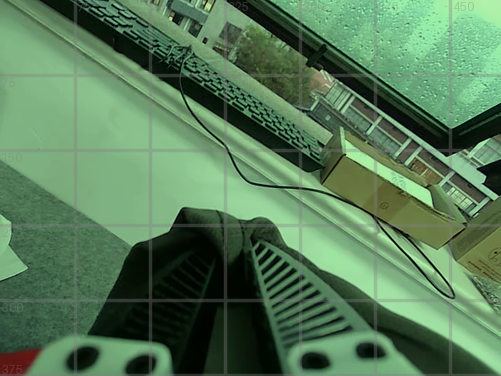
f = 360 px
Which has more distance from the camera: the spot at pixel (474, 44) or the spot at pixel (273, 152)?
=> spot at pixel (474, 44)
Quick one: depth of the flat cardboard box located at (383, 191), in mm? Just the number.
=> 491
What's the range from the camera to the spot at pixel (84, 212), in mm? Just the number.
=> 566
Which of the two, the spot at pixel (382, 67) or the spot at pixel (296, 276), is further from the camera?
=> spot at pixel (382, 67)
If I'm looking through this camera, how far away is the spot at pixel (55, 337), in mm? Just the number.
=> 405
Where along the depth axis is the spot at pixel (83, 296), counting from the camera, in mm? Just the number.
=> 463
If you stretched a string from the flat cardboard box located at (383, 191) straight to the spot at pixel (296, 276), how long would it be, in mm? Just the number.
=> 427
